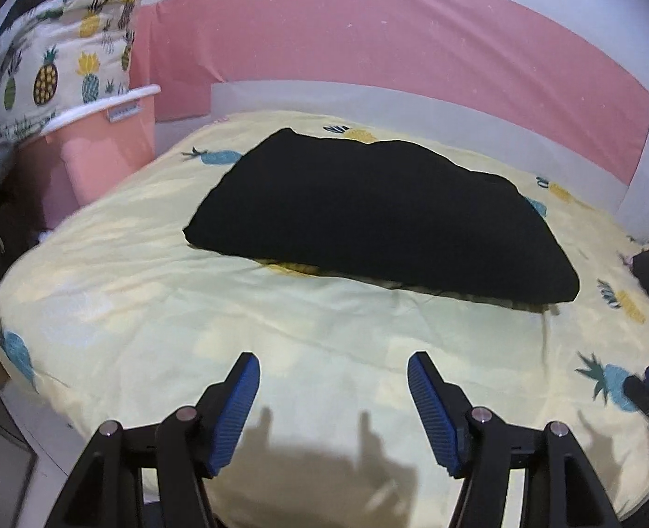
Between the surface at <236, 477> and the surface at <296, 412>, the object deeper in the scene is the surface at <296, 412>.
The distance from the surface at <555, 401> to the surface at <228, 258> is 36.8 centimetres.
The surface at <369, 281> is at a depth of 29.4 centimetres.
